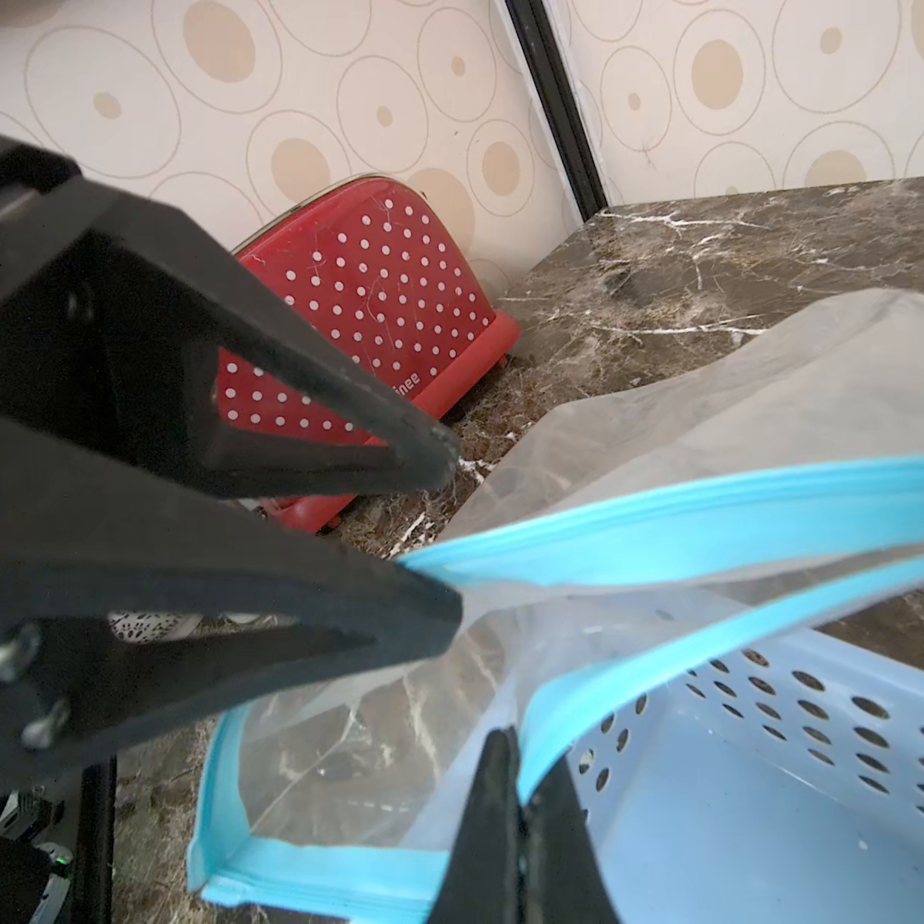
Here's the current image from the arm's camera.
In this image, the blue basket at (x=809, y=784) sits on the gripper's right.
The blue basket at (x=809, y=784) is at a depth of 7 in.
